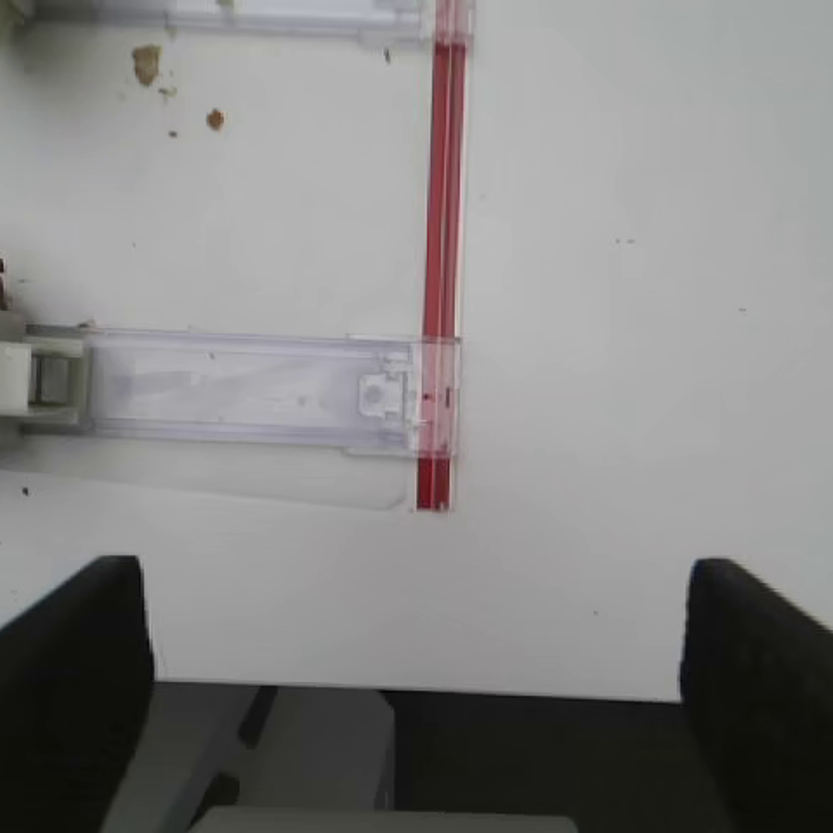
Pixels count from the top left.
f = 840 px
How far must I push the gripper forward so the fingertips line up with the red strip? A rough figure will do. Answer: 19 centimeters
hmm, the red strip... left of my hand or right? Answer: Right
